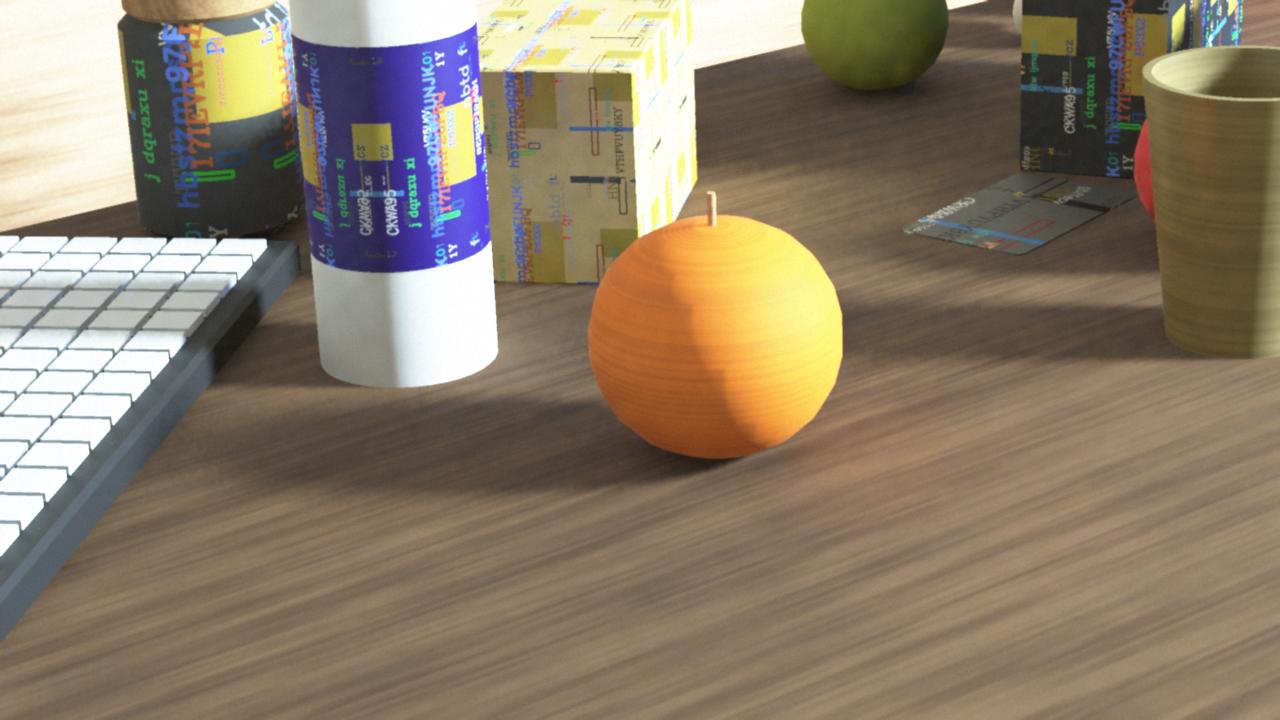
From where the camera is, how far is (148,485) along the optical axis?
2.633ft

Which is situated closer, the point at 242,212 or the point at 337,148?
the point at 337,148

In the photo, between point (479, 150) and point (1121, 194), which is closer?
point (479, 150)

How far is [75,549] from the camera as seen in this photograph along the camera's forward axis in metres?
0.76

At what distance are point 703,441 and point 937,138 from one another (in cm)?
36.6

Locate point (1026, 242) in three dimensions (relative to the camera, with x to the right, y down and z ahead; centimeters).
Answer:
(14.3, -4.3, 97.8)

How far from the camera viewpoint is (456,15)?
83.8 centimetres

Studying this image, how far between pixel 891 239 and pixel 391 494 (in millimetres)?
276

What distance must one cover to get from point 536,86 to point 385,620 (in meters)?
0.28

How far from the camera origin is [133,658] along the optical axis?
69.7cm

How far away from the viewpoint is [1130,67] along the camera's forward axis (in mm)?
1030

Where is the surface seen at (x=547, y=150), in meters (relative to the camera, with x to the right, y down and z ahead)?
(-0.033, -0.074, 0.939)

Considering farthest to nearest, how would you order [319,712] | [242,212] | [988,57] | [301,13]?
[988,57] → [242,212] → [301,13] → [319,712]

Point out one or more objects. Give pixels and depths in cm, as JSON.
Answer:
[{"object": "card", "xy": [1019, 213], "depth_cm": 101.0}]

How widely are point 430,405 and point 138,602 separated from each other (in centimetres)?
15.3

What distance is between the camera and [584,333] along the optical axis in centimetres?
91.0

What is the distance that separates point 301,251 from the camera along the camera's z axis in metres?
1.00

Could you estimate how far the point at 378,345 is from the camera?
2.837 feet
